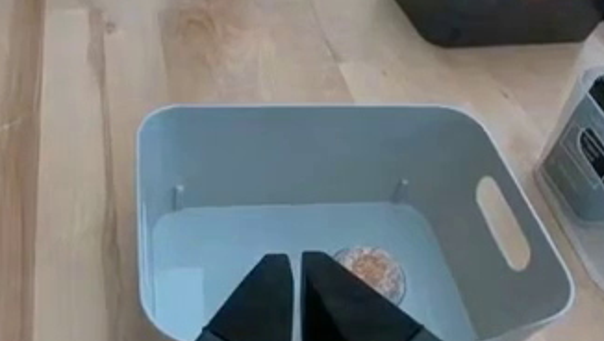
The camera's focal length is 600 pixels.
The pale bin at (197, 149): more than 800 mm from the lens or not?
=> No
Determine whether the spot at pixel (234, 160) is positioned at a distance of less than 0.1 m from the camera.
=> No
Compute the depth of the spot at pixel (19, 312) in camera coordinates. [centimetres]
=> 30.2 cm
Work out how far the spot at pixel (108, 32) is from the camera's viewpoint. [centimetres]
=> 47.8 cm
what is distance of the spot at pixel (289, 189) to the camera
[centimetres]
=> 38.4 cm
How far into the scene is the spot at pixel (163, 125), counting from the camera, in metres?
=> 0.329 m
